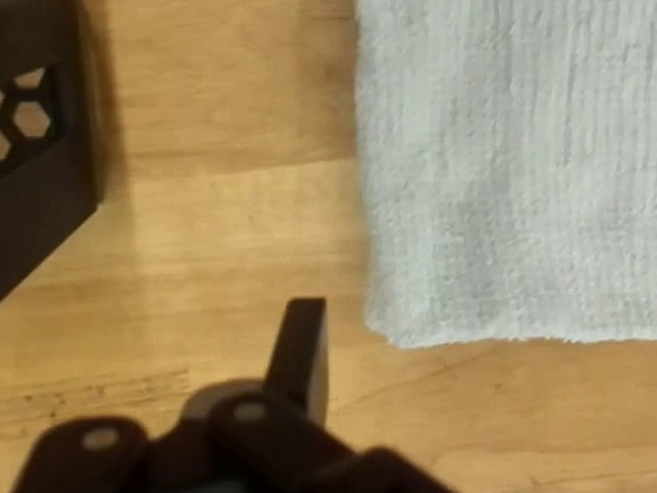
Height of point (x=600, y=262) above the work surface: 2.0 cm
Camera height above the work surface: 30.4 cm
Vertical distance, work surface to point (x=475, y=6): 1.7 cm
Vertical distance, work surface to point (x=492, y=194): 1.8 cm
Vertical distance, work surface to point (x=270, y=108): 0.0 cm
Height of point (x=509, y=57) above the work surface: 1.5 cm
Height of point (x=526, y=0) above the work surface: 1.5 cm
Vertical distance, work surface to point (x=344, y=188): 0.0 cm
